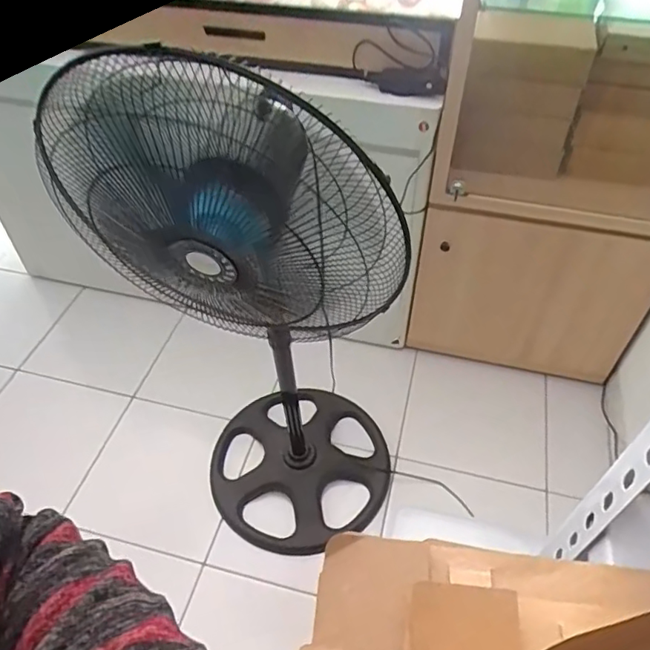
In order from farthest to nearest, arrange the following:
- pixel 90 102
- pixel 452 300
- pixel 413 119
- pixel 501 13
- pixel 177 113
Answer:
1. pixel 452 300
2. pixel 413 119
3. pixel 501 13
4. pixel 177 113
5. pixel 90 102

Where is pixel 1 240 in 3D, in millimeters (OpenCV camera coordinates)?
(-1172, -307, 2000)

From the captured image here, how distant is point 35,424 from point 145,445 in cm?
40.4

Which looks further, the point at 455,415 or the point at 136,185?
the point at 455,415

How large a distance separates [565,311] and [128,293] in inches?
54.73

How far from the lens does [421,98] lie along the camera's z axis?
1.23 m

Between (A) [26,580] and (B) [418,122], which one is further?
(B) [418,122]

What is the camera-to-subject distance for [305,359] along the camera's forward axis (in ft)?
5.31

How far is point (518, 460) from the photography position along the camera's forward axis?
1846 mm

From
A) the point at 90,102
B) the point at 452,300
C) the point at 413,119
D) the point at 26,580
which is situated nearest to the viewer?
the point at 26,580

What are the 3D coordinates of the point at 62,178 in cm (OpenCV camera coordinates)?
(-35.5, -19.8, 74.8)

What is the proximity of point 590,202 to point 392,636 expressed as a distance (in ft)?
4.28

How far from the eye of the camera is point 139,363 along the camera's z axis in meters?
1.72

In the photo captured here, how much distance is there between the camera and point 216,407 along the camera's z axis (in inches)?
65.99

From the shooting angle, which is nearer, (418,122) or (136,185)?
(136,185)

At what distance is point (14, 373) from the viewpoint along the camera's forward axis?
5.717 ft

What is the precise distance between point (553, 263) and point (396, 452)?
667 mm

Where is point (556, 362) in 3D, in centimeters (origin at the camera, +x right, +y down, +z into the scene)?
(71.0, 11.5, 169.2)

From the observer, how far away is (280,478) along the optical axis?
57.09 inches

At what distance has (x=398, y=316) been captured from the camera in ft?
5.75

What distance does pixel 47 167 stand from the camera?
2.418 ft

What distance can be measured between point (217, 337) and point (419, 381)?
690 mm

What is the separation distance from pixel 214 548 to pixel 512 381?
104.6cm
